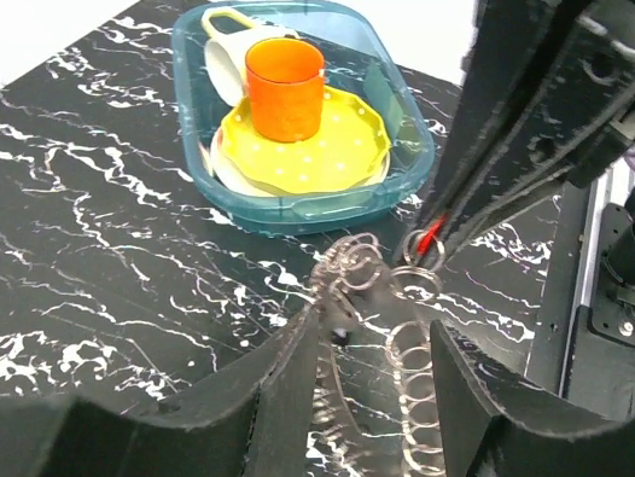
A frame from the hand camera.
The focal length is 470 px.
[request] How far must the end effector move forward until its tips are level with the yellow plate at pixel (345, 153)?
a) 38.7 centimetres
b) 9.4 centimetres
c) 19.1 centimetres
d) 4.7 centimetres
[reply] a) 38.7 centimetres
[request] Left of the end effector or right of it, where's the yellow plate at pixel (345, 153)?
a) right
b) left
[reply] b) left
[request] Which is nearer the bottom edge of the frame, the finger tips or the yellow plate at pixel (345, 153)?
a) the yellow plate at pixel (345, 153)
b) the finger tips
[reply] b) the finger tips
